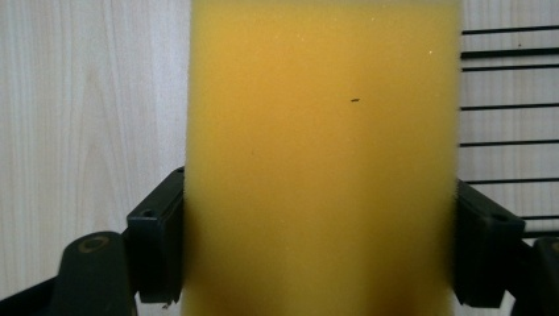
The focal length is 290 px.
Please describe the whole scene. A large yellow, foam-like block fills the middle of the view, with black gripper fingers on either side of it. Behind it is a pale surface with a wood-grain pattern. On the right, several thin black bars run across the surface.
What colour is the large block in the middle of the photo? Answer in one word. Yellow
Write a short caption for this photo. Yellow foam-like block between black gripper fingers
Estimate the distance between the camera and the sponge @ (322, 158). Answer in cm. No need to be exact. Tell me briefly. Roughly 6 centimetres from the viewpoint.
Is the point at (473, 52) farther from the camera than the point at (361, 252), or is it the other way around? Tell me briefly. Looks like the point at (473, 52).
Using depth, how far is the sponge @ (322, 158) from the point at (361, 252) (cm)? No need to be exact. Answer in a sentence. It's about 2 centimetres.
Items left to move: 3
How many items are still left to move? There are 3 items left to move.
